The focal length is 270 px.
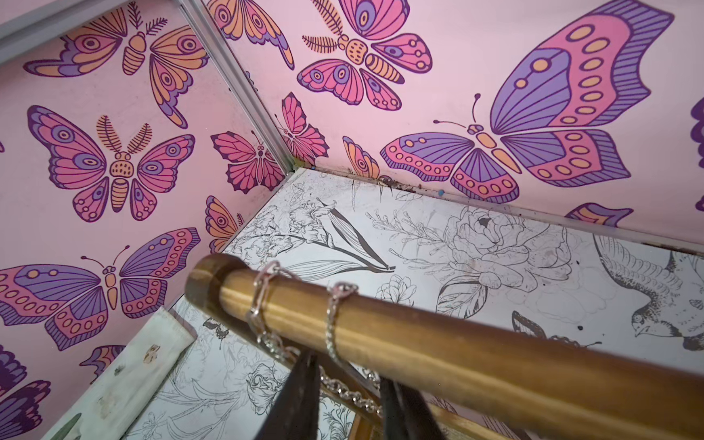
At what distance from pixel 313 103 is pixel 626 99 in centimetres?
41.3

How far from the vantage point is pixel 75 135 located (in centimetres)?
40.2

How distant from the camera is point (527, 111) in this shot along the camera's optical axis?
0.961 feet

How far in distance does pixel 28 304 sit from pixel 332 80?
0.566 meters

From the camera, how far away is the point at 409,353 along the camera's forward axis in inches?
2.60

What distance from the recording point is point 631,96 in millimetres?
236

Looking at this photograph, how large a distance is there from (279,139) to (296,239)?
27.5 cm

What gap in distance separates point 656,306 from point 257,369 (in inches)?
16.67

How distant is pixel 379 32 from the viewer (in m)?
0.325

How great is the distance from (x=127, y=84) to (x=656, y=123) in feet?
2.228

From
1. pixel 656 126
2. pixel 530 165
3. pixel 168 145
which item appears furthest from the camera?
pixel 168 145

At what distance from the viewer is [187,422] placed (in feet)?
1.142

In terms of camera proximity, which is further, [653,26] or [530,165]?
[530,165]

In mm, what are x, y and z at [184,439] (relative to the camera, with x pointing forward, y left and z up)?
(336, 202, -246)

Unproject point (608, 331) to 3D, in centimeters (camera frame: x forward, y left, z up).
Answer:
(25.5, -23.2, -9.4)

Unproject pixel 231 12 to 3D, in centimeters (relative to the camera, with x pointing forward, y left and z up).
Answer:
(44.0, 20.3, 32.7)

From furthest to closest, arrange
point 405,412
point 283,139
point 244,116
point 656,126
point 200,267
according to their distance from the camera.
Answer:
point 283,139 → point 244,116 → point 656,126 → point 200,267 → point 405,412

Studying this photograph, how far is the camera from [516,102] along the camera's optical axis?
0.293 m

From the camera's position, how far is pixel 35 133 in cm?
37.2

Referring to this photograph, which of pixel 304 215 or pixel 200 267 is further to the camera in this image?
pixel 304 215

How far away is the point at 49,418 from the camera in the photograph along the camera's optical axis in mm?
465

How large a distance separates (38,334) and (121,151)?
296 mm

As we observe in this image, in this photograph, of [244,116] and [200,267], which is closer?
[200,267]
